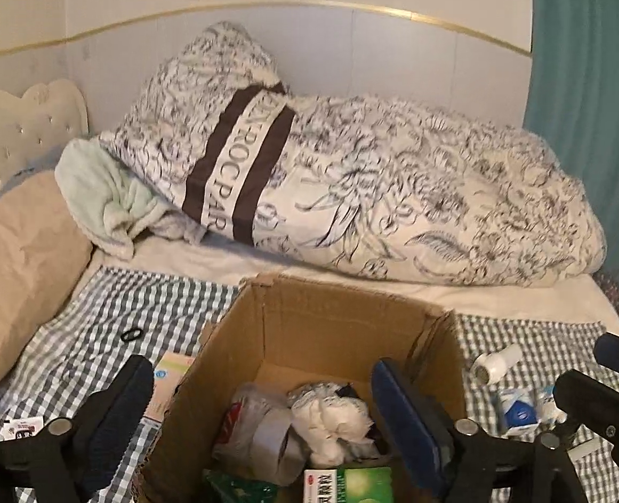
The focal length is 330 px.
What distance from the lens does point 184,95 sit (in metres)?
0.674

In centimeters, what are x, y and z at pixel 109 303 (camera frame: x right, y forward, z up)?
(-33.0, 47.0, -8.4)

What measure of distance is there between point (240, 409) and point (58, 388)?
25.6 centimetres

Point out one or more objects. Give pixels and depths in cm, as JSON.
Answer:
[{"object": "crumpled white cloth", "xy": [330, 422], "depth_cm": 26.2}, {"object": "brown cardboard box", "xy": [328, 313], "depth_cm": 35.7}]

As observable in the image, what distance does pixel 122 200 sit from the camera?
59.9 centimetres

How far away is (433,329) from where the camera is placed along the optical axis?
1.089ft

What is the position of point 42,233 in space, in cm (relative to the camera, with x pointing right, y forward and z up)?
(-49.1, 46.3, 4.4)

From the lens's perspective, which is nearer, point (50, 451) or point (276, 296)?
point (50, 451)

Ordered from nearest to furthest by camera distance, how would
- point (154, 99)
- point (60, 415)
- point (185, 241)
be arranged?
point (60, 415)
point (185, 241)
point (154, 99)

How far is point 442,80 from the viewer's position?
41.02 inches

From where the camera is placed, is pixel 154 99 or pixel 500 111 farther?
pixel 500 111

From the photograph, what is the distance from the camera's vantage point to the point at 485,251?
56.8cm

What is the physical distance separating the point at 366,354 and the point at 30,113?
146.4cm

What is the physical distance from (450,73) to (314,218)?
3.122 ft

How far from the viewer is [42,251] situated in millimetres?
442

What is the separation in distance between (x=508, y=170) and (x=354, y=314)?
0.648 meters

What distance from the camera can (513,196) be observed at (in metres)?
0.648

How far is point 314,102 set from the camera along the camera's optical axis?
84.9cm
